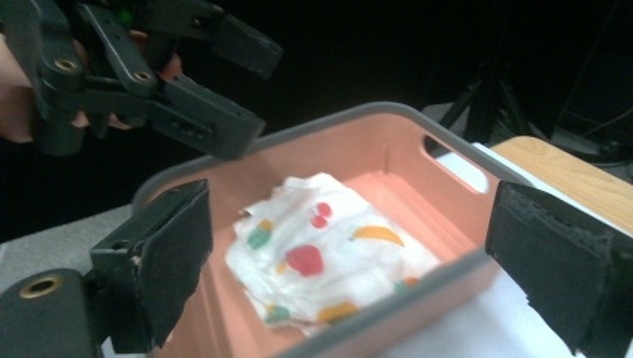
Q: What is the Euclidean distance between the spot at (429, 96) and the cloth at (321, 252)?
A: 49.8 in
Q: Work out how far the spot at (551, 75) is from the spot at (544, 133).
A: 8.7 in
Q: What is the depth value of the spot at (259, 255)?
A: 10.9 in
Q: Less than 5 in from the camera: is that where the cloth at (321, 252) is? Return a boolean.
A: false
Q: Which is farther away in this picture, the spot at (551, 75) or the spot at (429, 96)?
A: the spot at (429, 96)
